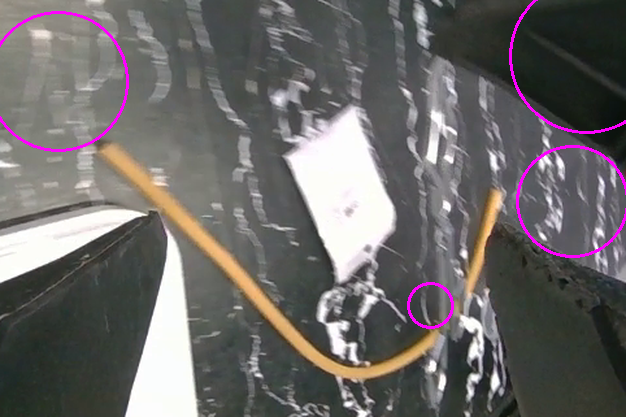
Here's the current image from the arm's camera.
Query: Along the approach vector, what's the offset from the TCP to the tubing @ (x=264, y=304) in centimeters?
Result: Around 5.3 cm forward.
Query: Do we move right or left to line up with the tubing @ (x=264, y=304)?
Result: left
